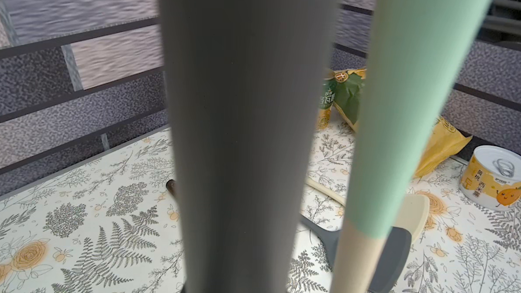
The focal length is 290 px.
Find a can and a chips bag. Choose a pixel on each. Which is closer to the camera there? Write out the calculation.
Can: pixel (499, 174), depth ≈ 43.4 cm
Chips bag: pixel (446, 141), depth ≈ 55.9 cm
Depths: 43.4 < 55.9
Closer to the camera: can
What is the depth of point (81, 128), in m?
0.557
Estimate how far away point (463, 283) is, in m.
0.364
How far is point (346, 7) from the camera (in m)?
0.710
